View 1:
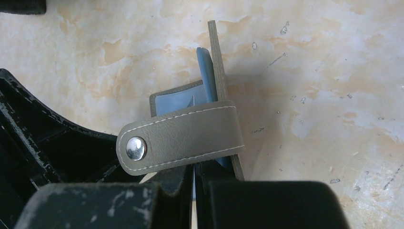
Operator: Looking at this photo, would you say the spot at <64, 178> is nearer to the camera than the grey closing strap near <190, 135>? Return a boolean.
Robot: false
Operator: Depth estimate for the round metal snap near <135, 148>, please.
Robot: 9 centimeters
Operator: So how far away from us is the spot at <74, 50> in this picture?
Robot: 27 centimeters
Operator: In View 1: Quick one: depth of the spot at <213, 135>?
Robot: 9 centimeters
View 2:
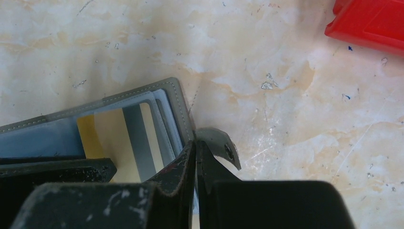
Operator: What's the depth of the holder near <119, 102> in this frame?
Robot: 15 centimeters
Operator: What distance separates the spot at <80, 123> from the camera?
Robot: 15 centimeters
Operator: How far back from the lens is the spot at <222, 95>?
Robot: 15 centimeters
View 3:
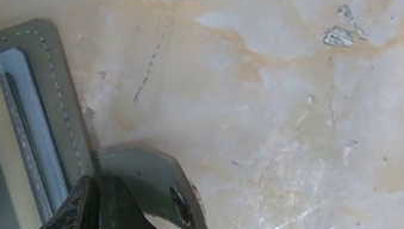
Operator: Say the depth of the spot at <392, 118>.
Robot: 16 centimeters
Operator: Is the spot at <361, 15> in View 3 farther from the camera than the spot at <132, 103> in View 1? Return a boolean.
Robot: false
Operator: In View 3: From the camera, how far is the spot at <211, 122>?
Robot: 15 centimeters
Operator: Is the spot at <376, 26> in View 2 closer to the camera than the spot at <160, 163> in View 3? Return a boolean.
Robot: true
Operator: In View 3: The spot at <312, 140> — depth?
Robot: 16 centimeters
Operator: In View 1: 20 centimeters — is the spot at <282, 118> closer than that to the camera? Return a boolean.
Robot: true
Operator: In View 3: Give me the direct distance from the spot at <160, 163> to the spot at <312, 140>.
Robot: 4 centimeters
